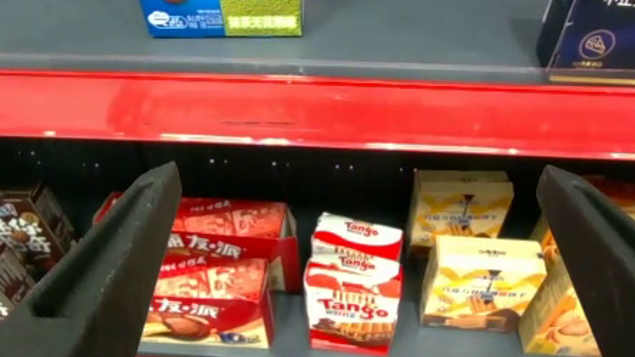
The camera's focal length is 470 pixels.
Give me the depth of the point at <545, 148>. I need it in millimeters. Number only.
279
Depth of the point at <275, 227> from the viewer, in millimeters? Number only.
587
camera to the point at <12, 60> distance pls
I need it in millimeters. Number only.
290
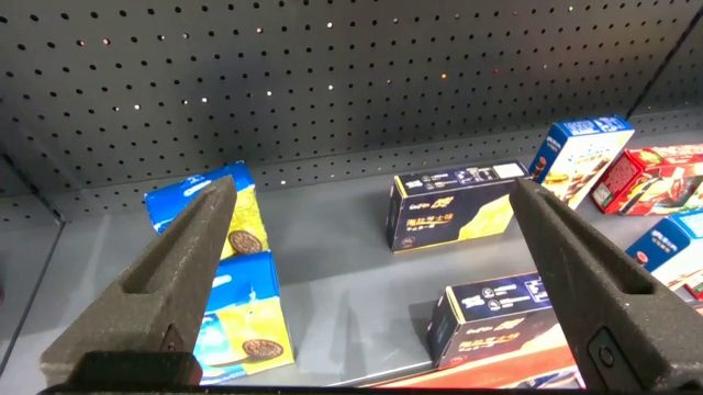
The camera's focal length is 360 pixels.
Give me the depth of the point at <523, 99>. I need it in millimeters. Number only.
513
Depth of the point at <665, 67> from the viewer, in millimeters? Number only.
522
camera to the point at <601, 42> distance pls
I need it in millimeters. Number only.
468
